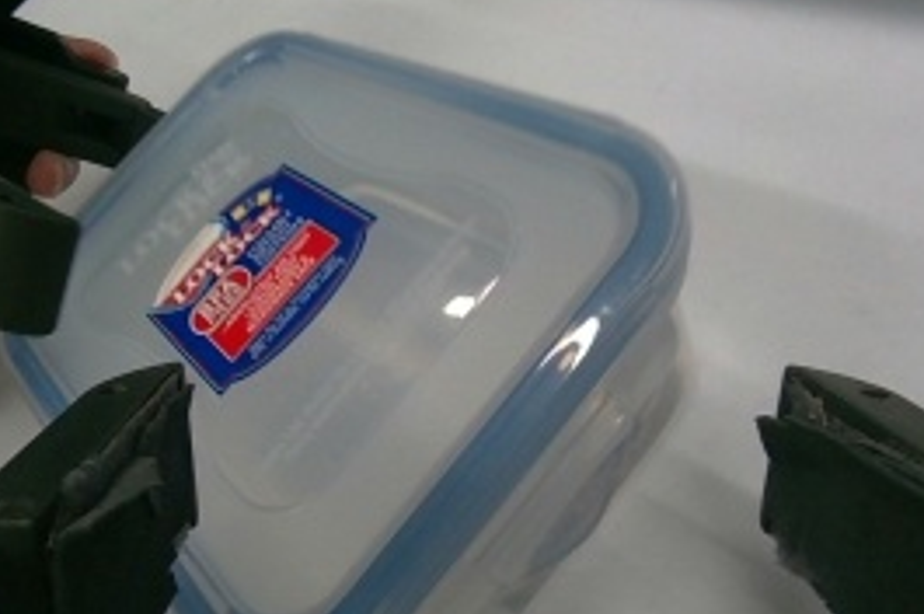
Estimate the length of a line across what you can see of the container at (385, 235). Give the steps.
Real size ≈ 12.1 cm
Edges: (131, 162), (584, 534)
Size in pixels = √((584 − 131)² + (534 − 162)²) = 586 px
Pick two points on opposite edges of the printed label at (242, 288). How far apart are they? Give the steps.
Real size ≈ 3.6 cm
Edges: (181, 350), (334, 197)
Size in pixels = √((334 − 181)² + (350 − 197)²) = 216 px
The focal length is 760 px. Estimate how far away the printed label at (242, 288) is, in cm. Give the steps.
Distance from the camera = focal length × real size ÷ size in pixels = 760 × 3.6 ÷ 216 = 12.7 cm
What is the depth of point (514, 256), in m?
0.103
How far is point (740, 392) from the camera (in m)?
0.132
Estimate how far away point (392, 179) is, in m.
0.121
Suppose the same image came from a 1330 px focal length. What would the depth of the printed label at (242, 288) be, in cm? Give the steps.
Distance from the camera = focal length × real size ÷ size in pixels = 1330 × 3.6 ÷ 216 = 22.2 cm
